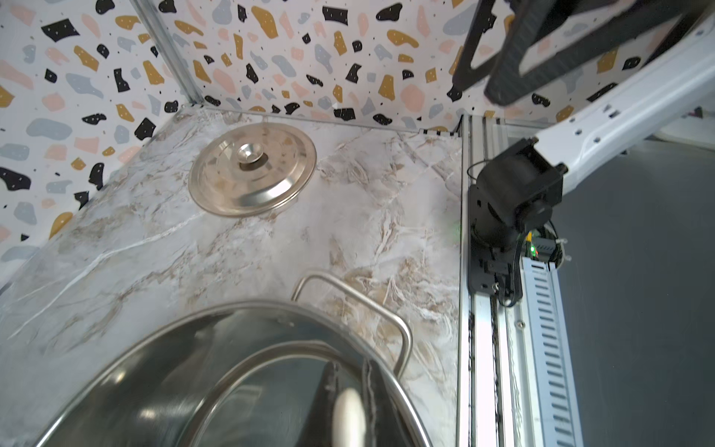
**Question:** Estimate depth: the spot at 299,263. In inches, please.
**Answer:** About 15.8 in from the camera.

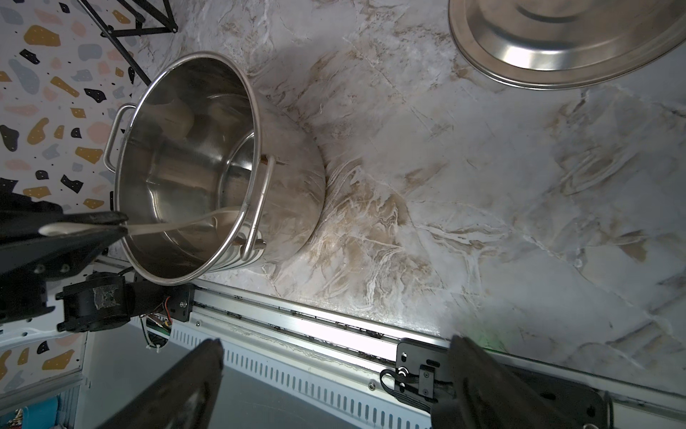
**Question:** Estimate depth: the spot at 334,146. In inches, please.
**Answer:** About 15.4 in from the camera.

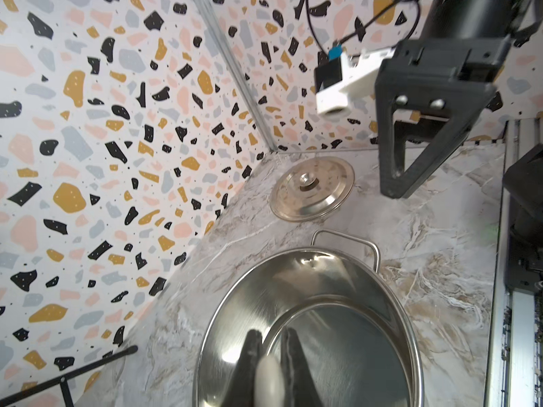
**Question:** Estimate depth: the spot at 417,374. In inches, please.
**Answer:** About 7.6 in from the camera.

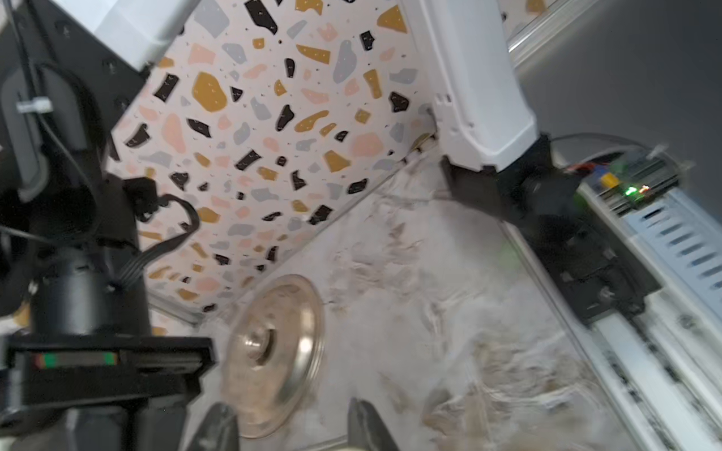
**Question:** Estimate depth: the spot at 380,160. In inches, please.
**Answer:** About 29.0 in from the camera.

